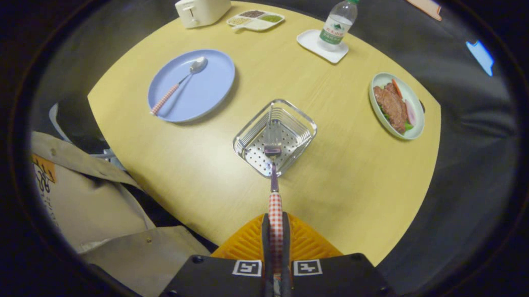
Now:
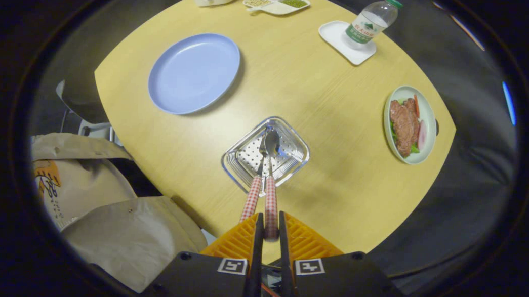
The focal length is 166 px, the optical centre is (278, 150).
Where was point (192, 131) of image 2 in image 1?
[195, 140]
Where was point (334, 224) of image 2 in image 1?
[356, 215]
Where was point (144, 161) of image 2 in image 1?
[145, 176]
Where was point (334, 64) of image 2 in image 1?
[315, 66]
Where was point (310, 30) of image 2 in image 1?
[289, 40]
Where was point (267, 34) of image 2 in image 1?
[253, 48]
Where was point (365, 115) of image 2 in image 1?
[354, 104]
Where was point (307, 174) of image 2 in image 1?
[316, 165]
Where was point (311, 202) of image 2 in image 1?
[327, 193]
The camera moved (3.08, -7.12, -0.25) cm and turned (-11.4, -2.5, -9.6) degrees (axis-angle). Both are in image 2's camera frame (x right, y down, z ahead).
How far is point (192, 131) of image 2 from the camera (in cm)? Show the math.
Match in image 1: (195, 140)
Lens distortion: too large to triangulate
Depth by eye: about 30.5 cm
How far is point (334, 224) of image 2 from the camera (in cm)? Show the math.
Match in image 1: (356, 215)
Lens distortion: too large to triangulate
Depth by eye: about 34.0 cm
